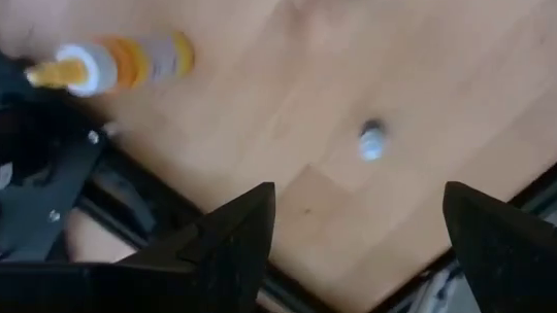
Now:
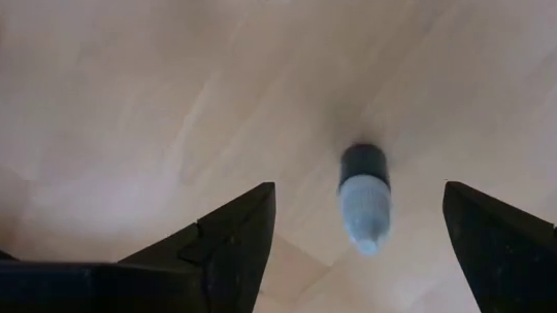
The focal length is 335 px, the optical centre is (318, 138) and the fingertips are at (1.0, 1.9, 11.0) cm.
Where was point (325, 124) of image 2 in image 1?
[356, 109]
